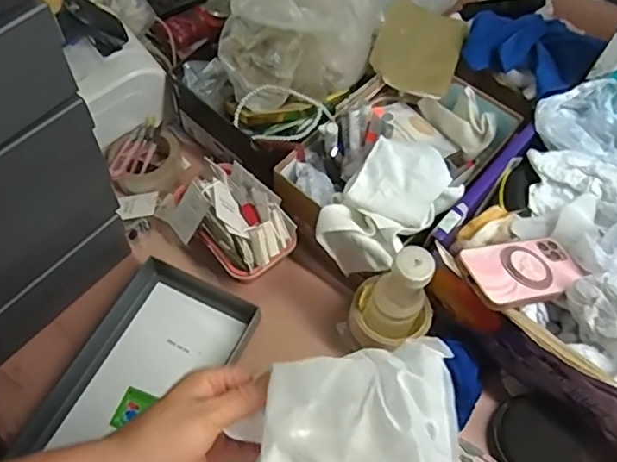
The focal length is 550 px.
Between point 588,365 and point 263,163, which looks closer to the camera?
point 588,365

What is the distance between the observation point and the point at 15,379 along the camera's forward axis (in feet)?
2.135

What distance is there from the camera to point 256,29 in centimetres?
72.1

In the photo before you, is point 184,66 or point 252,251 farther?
point 184,66

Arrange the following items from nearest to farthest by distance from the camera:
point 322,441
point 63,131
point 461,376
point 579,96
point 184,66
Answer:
point 322,441, point 63,131, point 461,376, point 579,96, point 184,66

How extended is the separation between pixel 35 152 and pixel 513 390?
0.583m

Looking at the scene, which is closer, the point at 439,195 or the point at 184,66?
the point at 439,195

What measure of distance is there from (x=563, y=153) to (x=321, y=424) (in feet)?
1.488

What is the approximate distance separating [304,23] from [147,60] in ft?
0.793

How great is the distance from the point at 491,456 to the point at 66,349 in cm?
52.0

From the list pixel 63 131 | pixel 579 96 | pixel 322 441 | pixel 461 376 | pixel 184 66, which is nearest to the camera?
pixel 322 441

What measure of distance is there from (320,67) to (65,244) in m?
0.376

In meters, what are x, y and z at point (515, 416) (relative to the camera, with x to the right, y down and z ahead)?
(0.230, 0.207, 0.628)

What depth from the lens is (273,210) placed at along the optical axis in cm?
67.3

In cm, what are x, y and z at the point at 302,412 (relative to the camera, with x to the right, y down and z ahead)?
(-0.4, 12.0, 36.3)

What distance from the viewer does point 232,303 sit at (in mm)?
676

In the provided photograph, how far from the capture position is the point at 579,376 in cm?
56.6

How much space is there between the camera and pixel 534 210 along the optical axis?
25.83 inches

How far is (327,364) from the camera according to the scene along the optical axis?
15.26 inches

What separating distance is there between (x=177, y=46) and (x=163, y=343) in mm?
528

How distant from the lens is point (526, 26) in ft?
2.446

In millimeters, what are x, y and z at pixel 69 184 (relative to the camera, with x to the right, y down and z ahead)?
(-244, -48, 550)

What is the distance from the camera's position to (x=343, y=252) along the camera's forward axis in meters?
0.670
